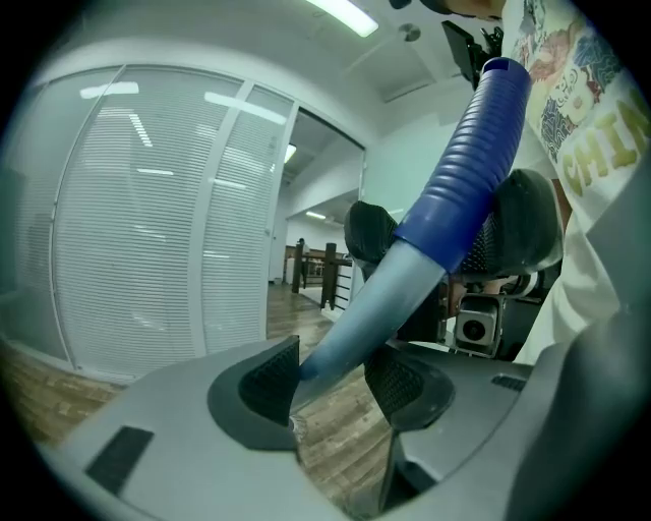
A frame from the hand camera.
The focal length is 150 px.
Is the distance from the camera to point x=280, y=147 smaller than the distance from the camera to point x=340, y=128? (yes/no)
yes
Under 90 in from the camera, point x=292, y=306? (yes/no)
no
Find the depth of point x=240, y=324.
roughly 37.7 in
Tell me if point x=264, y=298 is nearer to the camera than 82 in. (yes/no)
yes
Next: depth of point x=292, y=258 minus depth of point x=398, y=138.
roughly 148.7 in
